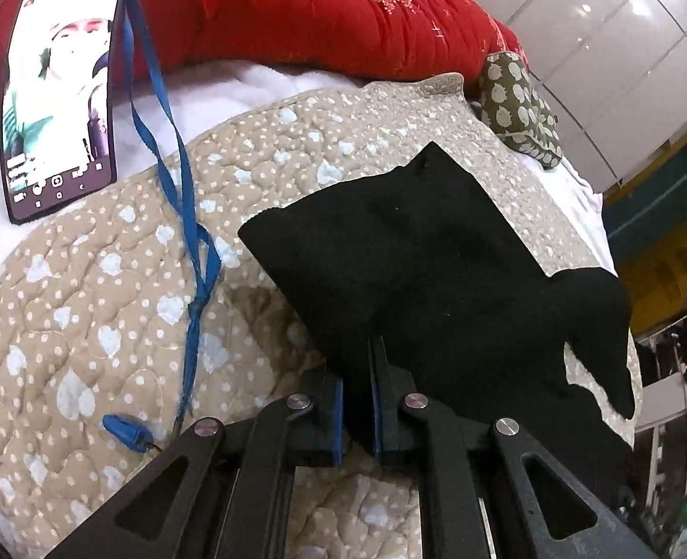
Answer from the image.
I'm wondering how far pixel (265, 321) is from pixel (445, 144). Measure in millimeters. 329 millimeters.
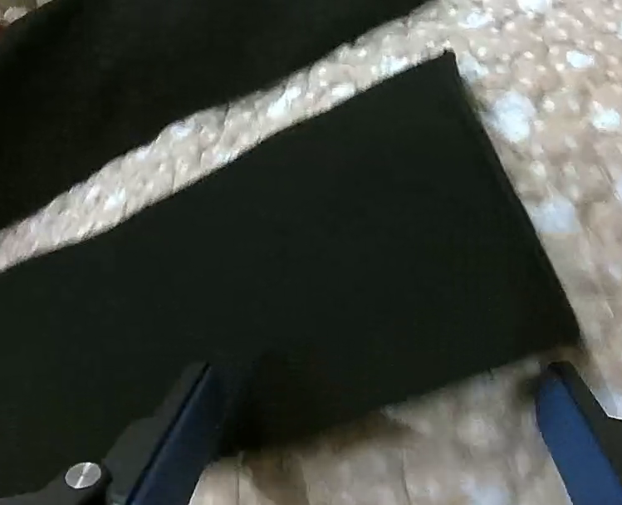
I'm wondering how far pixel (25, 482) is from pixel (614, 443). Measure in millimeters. 204 millimeters.
